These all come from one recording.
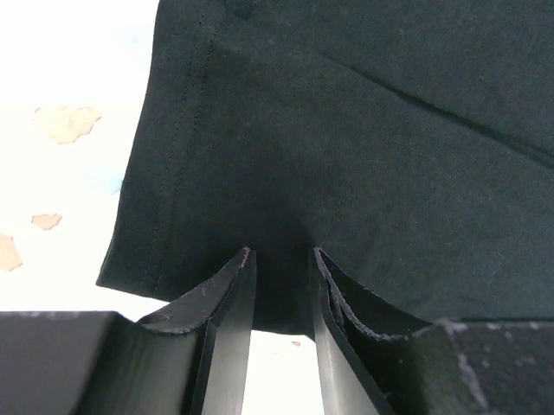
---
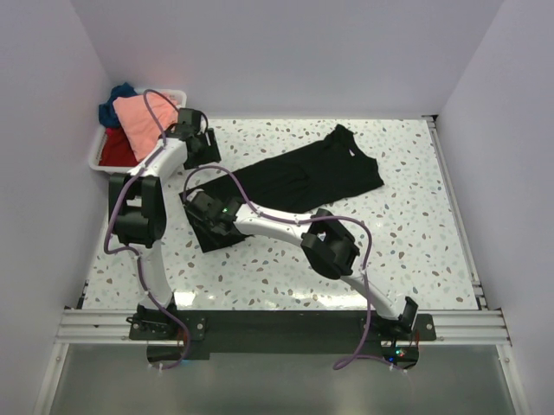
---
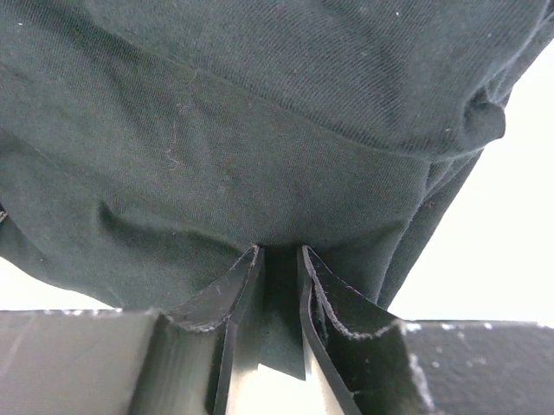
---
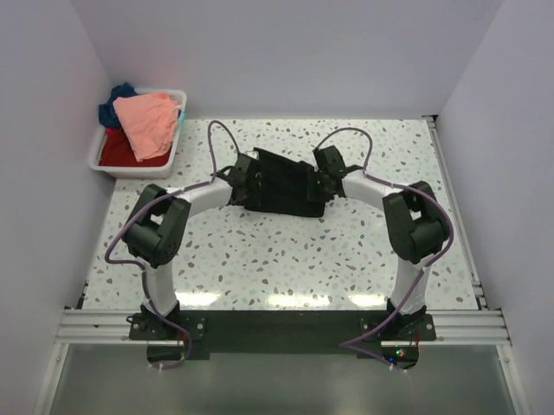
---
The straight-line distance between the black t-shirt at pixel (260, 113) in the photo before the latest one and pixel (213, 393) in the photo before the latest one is 0.086 meters.
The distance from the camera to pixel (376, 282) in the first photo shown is 0.160 meters.
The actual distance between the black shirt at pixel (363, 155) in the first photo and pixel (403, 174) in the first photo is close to 0.020 meters.
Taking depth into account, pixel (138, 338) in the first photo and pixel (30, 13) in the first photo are 0.134 meters apart.
